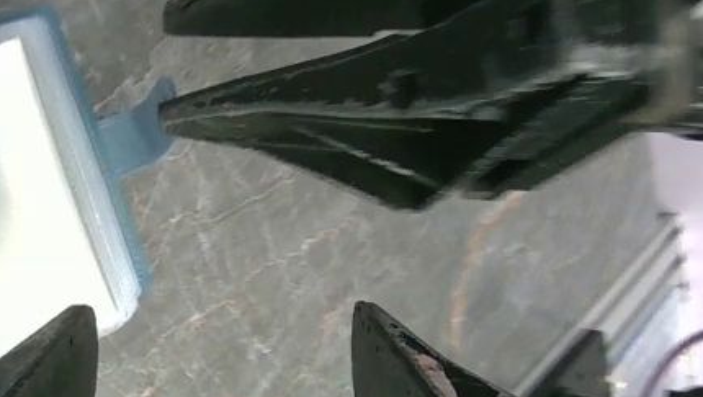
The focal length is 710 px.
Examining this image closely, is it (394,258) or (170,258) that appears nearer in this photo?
(170,258)

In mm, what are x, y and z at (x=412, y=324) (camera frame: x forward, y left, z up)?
(387, -31, -68)

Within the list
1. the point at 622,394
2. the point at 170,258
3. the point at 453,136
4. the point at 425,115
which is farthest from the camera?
the point at 622,394

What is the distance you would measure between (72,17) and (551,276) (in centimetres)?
38.6

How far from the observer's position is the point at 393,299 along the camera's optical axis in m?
0.374

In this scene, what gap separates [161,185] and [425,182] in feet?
0.356

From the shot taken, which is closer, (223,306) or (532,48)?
(532,48)

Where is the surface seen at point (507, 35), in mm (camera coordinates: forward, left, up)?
(136, -27, 29)

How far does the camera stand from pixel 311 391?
324 millimetres

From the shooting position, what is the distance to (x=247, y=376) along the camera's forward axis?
11.55 inches

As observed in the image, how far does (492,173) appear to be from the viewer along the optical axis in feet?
0.641

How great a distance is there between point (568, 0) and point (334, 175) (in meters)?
0.095

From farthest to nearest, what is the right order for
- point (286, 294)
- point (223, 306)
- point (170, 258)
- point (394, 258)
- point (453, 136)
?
point (394, 258)
point (286, 294)
point (223, 306)
point (170, 258)
point (453, 136)

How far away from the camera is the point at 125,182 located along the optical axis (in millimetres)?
246

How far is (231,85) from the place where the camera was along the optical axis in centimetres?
18.2

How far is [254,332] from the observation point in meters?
0.297

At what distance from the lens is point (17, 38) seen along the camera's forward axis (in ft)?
0.607

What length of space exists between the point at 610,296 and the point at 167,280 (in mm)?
436

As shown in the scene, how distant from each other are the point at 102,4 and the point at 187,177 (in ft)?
0.233

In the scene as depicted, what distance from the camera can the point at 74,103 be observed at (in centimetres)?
20.1

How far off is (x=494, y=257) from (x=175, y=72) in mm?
258

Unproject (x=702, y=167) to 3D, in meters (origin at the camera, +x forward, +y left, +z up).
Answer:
(0.693, -0.308, 0.026)
